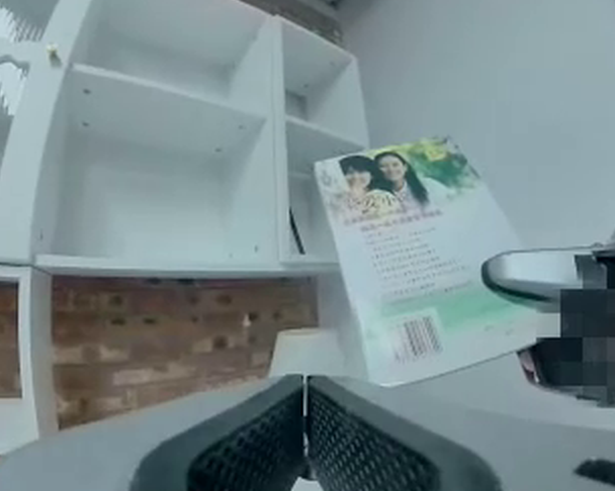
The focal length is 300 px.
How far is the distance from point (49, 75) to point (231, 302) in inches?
25.80

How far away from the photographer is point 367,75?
1.242 meters

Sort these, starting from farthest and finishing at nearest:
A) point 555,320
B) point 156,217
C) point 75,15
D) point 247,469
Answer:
point 156,217
point 75,15
point 555,320
point 247,469

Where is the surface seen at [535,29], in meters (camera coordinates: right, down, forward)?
(0.718, -0.669, 0.699)

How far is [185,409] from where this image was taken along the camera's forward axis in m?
0.084

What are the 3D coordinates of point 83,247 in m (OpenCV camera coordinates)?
(-0.470, 0.008, 0.559)

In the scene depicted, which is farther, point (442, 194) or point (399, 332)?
point (442, 194)

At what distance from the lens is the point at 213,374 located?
29.66 inches

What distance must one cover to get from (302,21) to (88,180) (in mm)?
1196

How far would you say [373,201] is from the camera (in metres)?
0.244

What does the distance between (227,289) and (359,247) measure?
650 millimetres

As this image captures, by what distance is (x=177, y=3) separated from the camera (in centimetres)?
57.0

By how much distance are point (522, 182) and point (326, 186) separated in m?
0.824

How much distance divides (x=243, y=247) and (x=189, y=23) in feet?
1.940

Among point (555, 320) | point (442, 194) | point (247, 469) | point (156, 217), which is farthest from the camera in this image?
point (156, 217)

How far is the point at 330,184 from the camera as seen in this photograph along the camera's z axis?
0.831ft

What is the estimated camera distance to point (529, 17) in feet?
2.316

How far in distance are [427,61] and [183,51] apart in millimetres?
874

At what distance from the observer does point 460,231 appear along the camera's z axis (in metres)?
0.225

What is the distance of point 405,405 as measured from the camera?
0.088 meters

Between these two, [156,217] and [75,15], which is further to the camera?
[156,217]

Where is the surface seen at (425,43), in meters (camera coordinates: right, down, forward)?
(0.466, -0.787, 1.013)
